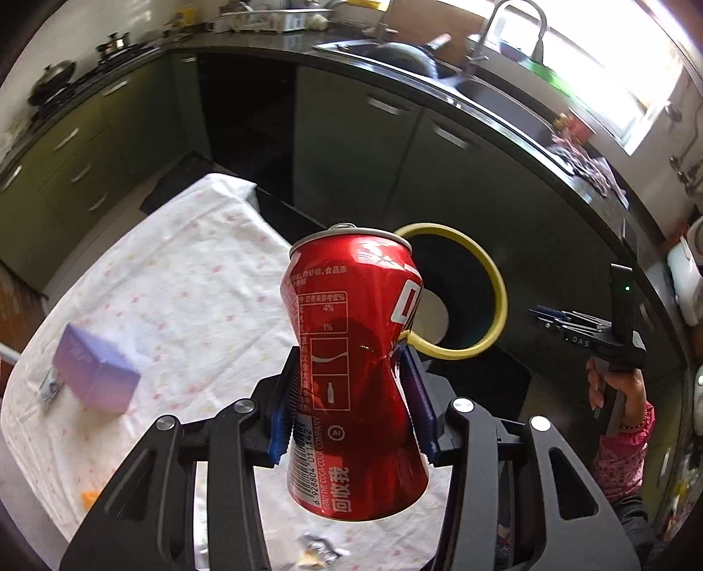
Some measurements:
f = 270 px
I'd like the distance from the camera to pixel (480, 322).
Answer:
Pixel (480, 322) sits about 44.2 cm away.
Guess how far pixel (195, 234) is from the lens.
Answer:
Around 31.5 cm.
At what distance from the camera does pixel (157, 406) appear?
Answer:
22.3 cm from the camera.
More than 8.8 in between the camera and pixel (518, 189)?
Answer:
yes
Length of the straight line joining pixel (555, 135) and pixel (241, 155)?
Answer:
It comes to 128.6 cm.
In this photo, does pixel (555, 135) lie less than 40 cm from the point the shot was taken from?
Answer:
no
